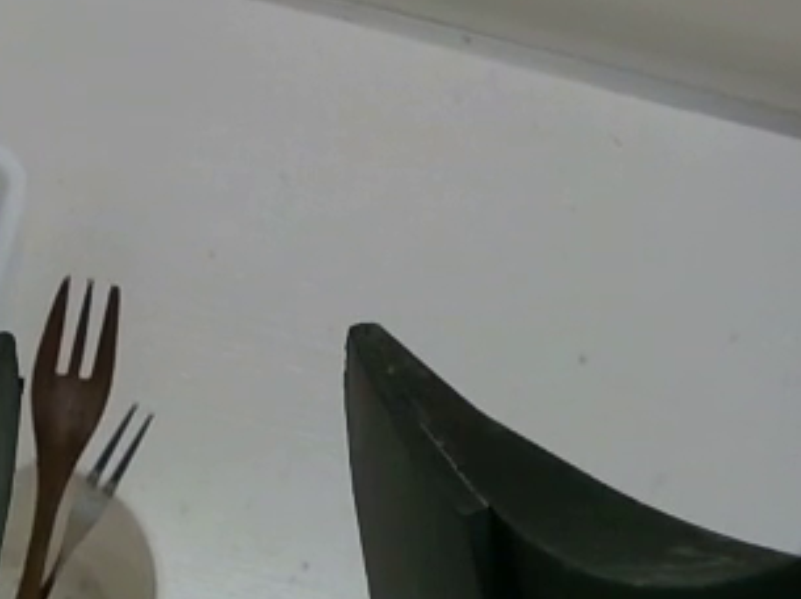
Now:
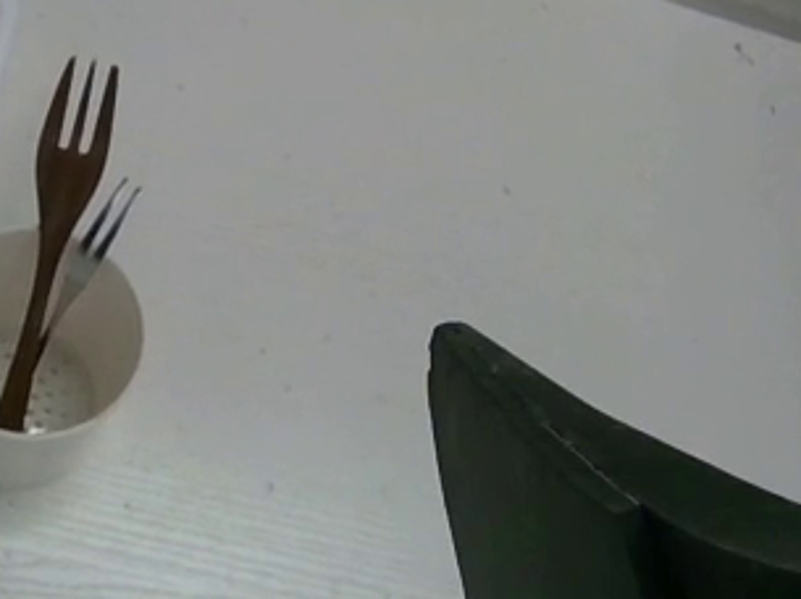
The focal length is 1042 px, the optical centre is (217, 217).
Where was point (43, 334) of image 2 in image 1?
[46, 581]
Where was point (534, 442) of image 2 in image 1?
on the gripper
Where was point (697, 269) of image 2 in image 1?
out of view
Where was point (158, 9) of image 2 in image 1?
[188, 166]
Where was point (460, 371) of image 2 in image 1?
on the gripper
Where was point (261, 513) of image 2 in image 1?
out of view
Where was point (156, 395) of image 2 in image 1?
out of view
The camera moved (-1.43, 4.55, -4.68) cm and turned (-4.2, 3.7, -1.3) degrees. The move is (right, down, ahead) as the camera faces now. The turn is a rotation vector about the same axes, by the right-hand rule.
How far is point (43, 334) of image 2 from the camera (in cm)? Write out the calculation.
In image 1: (46, 581)
Lens distortion: small
Corrected for the turn = (46, 581) rotated by (4.2, -3.7, 1.3) degrees = (-27, 497)
Parallax in y = 497 − 334 = 163 px
Pixels from centre = 497 − 217 = 280 px
Depth = (focal length × move down − pixels from centre × move ahead) / parallax = (1042 × 4.55 − 280 × (-4.68)) / 163 = (4741.1 − (-1310.4)) / 163 = 6051.5 / 163 = 37.1 cm
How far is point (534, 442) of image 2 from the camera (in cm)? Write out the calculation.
In image 1: it moves with the camera, so can't triangulate
Depth by eye ≈ 9.9 cm
